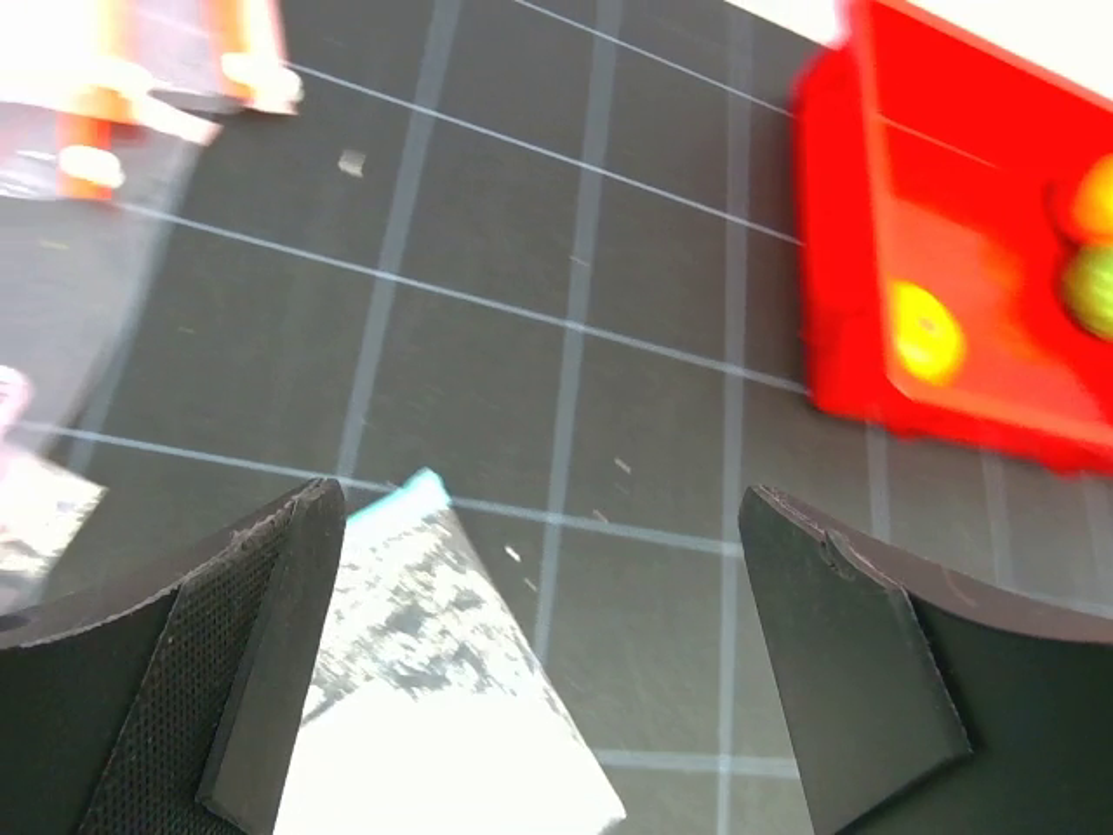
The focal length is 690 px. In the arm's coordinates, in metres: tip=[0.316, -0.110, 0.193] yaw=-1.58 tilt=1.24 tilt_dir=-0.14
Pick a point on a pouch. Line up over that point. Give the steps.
Pouch: at (435, 696)
Going straight down, the gripper lands at: (409, 585)
Offset right in the image ≈ 0.014 m
Offset up in the image ≈ -0.046 m
Image right, in the arm's axes = (cos(yaw), sin(yaw)) = (cos(-1.58), sin(-1.58)) = (-0.009, -1.000)
Image up, in the arm's axes = (-sin(yaw), cos(yaw)) = (1.000, -0.009)
Move = offset right × image right + offset up × image up = 0.014 × (-0.009, -1.000) + (-0.046) × (1.000, -0.009) = (-0.046, -0.014) m
New position = tip + move = (0.316, -0.110) + (-0.046, -0.014) = (0.270, -0.124) m
Length of the move = √((-0.046)² + (-0.014)²) = 0.048 m
Lined up before moving (within 0.02 m)? 0.048 ≥ 0.02, so no
